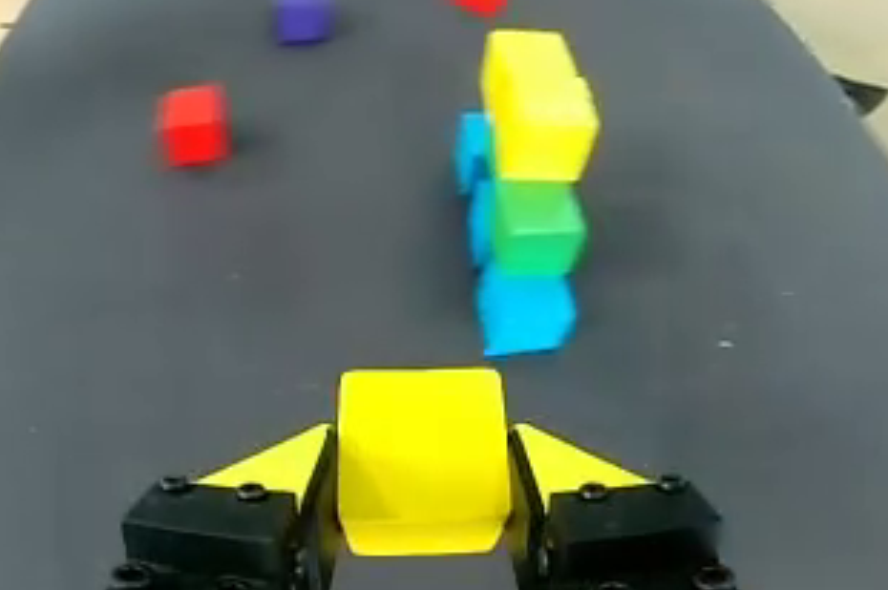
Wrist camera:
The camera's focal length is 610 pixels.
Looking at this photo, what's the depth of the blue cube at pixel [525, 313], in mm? I'd say 235 millimetres.
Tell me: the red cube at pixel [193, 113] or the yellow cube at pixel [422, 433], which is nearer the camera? Going with the yellow cube.
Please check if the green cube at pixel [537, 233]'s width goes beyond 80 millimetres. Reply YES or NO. NO
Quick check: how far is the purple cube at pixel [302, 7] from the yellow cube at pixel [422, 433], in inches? Around 12.7 inches.
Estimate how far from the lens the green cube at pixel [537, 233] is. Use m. That's 0.221 metres.
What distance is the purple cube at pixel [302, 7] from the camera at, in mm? 362 millimetres or so.
